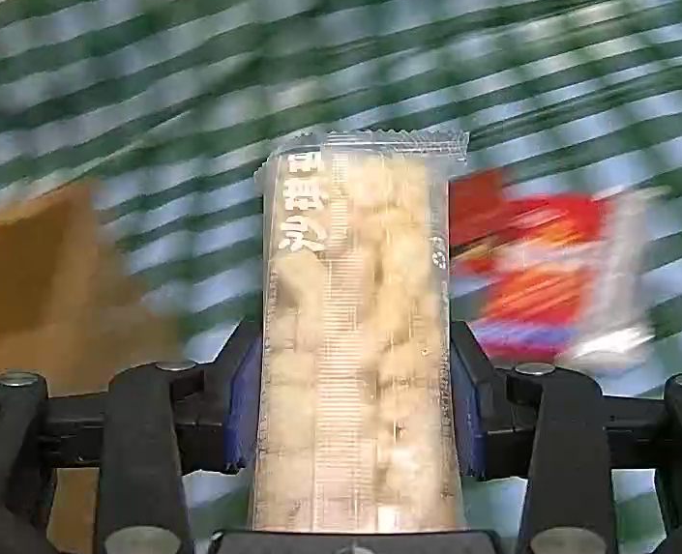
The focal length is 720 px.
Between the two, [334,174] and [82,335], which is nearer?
[334,174]

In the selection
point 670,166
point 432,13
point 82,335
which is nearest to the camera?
point 82,335

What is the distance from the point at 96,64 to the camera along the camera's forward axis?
2.199 ft

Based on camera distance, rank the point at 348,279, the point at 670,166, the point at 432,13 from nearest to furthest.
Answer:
1. the point at 348,279
2. the point at 670,166
3. the point at 432,13

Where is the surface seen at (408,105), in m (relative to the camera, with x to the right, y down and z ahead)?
(0.060, -0.151, 0.629)

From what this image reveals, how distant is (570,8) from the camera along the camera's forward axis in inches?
24.51

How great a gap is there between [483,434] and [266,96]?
0.607 metres

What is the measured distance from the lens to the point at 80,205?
418 mm

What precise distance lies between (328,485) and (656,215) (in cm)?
39.2

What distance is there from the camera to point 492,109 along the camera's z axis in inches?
22.99

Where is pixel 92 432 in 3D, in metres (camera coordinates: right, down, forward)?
(-0.032, 0.021, 0.090)

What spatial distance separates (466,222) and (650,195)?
5.03 inches

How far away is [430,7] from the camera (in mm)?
635

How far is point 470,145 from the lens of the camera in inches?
21.98

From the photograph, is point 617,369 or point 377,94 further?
point 377,94

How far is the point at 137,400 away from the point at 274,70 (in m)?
0.606

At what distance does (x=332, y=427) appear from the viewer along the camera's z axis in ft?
0.403

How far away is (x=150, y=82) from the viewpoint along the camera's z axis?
671 mm

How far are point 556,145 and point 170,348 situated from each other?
1.046ft

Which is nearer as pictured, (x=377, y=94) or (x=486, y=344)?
(x=486, y=344)

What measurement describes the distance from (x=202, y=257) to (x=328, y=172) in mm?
425

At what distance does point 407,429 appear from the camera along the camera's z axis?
0.403ft

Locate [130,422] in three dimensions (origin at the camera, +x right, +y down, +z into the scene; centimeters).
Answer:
(-2.5, 1.8, 8.3)
